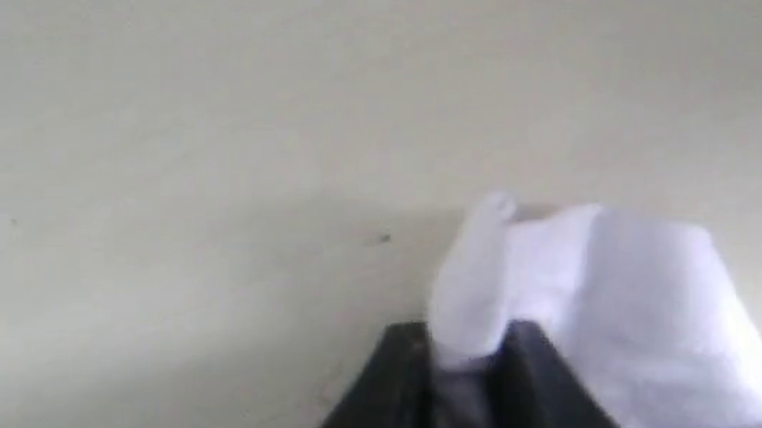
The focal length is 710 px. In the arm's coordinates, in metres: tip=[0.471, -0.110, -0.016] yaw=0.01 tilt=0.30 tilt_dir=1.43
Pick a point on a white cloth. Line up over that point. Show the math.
White cloth: at (481, 291)
Spot straight below the gripper: (466, 375)
Offset right in the image ≈ 0.003 m
Offset up in the image ≈ 0.013 m
Image right, in the arm's axes = (cos(yaw), sin(yaw)) = (cos(0.01), sin(0.01)) = (1.000, 0.010)
Image up, in the arm's axes = (-sin(yaw), cos(yaw)) = (-0.010, 1.000)
Move = offset right * image right + offset up * image up = 0.003 * (1.000, 0.010) + 0.013 * (-0.010, 1.000) = (0.003, 0.013) m
New position = tip + move = (0.471, -0.110) + (0.003, 0.013) = (0.474, -0.097) m
Distance to move = sqrt(0.003^2 + 0.013^2) = 0.013 m
Lined up before the move (within 0.02 m)? 0.013 < 0.02, so yes
